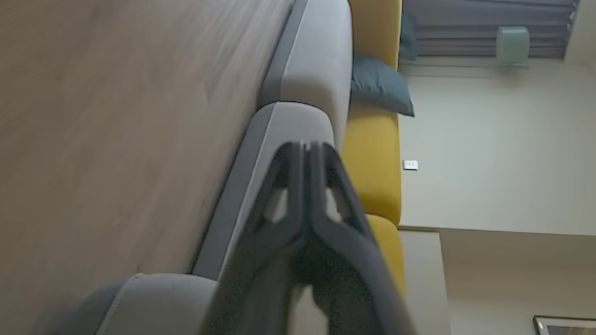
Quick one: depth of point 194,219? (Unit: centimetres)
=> 145.6 centimetres.
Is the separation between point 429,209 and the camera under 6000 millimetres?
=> Yes.
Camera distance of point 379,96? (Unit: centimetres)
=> 274.1 centimetres.
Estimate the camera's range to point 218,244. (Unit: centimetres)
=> 141.7 centimetres.
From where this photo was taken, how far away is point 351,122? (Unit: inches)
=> 104.0 inches.
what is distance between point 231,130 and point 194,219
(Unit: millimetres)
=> 393 millimetres.
